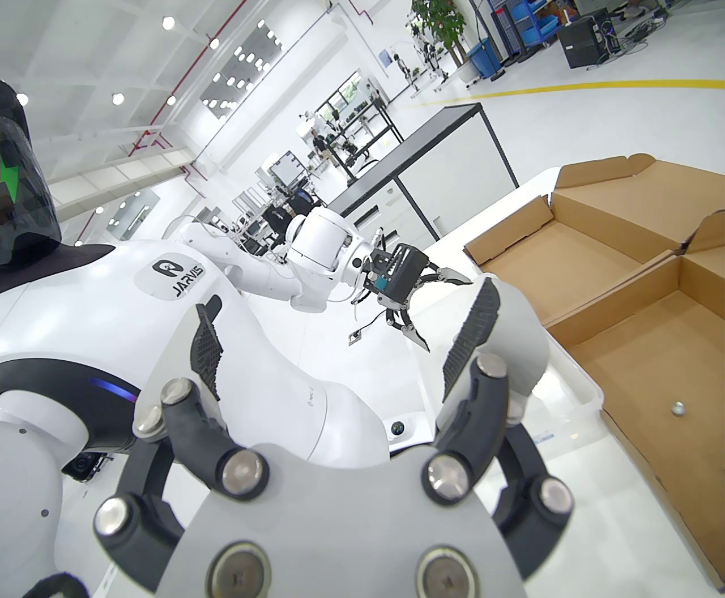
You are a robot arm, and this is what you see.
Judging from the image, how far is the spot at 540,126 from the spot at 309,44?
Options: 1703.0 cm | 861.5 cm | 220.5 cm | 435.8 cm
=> 435.8 cm
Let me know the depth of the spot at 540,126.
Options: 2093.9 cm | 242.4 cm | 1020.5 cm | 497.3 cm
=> 242.4 cm
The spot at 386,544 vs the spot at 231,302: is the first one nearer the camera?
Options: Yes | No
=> Yes
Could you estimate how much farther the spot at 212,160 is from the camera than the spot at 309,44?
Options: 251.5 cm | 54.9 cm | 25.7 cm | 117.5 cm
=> 117.5 cm
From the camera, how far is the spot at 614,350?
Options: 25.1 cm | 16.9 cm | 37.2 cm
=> 37.2 cm
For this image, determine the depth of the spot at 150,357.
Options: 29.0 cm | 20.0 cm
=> 29.0 cm
